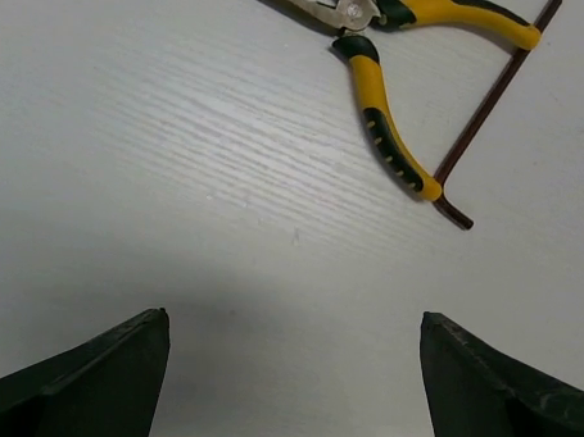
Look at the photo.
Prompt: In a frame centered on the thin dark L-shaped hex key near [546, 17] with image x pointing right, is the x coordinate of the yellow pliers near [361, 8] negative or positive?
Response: negative

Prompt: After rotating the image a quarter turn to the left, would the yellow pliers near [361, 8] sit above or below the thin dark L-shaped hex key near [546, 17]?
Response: below

